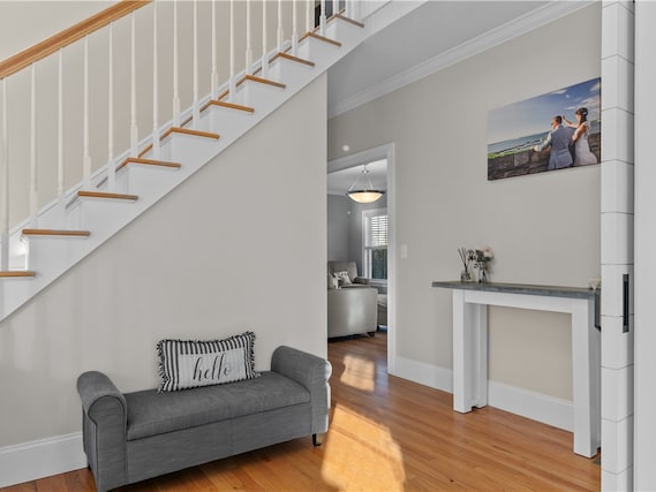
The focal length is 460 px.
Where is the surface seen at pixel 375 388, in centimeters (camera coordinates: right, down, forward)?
(39, 119, 381)

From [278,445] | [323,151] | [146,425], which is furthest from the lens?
[323,151]

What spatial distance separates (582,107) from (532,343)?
62.4 inches

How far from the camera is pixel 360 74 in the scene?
4.14 metres

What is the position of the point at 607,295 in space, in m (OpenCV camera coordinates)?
(0.54, 0.10, 0.89)

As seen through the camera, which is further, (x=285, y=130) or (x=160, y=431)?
(x=285, y=130)

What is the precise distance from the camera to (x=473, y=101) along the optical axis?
3.58 meters

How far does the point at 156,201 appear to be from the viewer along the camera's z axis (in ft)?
8.63

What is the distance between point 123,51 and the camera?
11.7 ft

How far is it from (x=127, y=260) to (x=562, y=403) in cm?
283

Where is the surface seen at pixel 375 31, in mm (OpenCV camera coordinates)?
(351, -1599, 3420)

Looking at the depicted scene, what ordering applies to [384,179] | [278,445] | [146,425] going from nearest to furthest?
1. [146,425]
2. [278,445]
3. [384,179]

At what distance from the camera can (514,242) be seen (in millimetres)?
3282

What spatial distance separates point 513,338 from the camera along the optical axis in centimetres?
330

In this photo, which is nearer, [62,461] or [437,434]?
[62,461]

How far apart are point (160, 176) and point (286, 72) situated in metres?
1.18

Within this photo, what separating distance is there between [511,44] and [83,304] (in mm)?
3292

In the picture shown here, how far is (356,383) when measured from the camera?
3986mm

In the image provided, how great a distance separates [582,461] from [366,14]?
3.27 m

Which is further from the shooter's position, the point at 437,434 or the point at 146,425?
the point at 437,434

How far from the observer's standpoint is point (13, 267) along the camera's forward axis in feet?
9.03

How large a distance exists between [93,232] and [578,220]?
2.89 meters

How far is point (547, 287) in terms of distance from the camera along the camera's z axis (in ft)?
9.49
